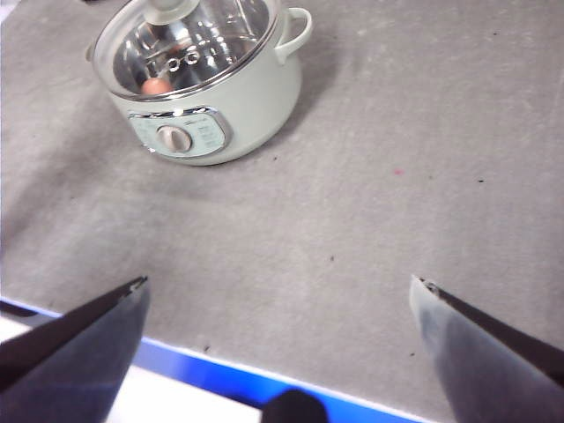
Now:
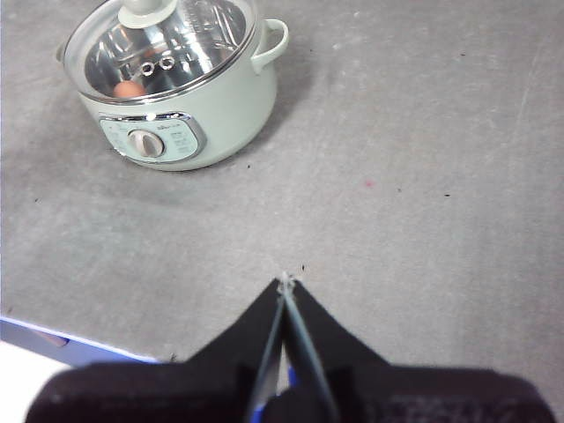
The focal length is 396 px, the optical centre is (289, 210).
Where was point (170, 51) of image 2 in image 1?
[195, 46]
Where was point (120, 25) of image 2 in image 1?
[146, 22]
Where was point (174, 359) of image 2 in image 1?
[207, 349]
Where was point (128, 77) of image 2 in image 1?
[155, 74]
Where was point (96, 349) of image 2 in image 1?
hidden
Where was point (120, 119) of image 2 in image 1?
[148, 116]
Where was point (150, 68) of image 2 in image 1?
[176, 64]
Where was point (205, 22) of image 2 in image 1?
[229, 15]
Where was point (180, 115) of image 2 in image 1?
[206, 109]
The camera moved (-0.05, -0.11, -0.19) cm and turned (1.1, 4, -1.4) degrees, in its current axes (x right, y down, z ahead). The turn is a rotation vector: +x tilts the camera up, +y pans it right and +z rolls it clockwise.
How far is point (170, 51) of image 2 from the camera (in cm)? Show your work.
In image 1: (195, 46)
Lens distortion: small
Corrected for the turn = (195, 46) rotated by (-1.1, -4, 1.4) degrees = (170, 49)
Parallax in y = 49 - 51 = -2 px, too small to triangulate
Depth ≈ 54.8 cm
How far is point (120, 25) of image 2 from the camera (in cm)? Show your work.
In image 1: (146, 22)
Lens distortion: small
Corrected for the turn = (146, 22) rotated by (-1.1, -4, 1.4) degrees = (120, 22)
Parallax in y = 22 - 25 = -3 px, too small to triangulate
Depth ≈ 51.0 cm
